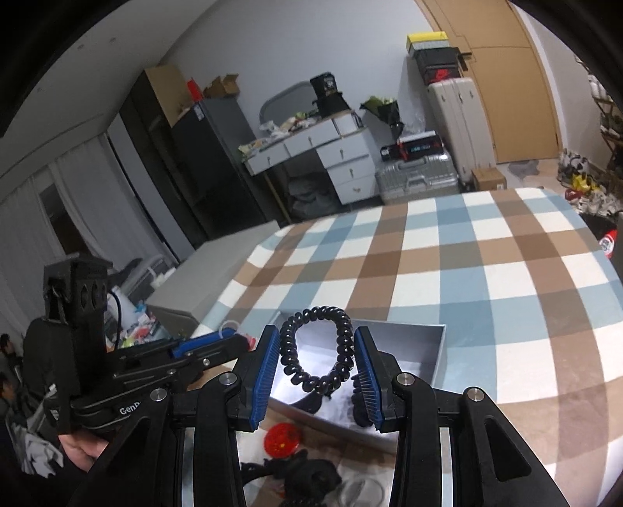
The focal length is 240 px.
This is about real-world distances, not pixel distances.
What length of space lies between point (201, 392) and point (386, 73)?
2093mm

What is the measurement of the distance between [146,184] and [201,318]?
2.860 m

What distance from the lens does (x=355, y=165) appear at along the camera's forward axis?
151.0 centimetres

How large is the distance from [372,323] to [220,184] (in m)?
2.115

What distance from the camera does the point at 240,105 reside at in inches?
72.73

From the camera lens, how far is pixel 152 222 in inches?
102.87

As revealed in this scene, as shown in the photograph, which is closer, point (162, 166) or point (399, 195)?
point (399, 195)

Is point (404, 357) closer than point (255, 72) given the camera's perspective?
Yes

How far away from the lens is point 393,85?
4.565 ft

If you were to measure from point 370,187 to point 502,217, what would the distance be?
53.06 inches

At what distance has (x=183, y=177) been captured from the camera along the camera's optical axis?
2.083 m

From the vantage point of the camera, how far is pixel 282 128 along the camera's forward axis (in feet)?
5.201

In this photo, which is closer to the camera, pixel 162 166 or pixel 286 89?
pixel 286 89

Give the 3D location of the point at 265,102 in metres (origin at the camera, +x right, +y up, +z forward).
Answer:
(-0.466, 1.488, 1.720)

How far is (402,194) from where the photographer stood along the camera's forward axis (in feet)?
4.164

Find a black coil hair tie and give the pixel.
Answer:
[317,357]

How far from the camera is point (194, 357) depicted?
0.468 ft

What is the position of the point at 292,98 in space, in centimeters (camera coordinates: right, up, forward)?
(-21.1, 143.6, 162.8)
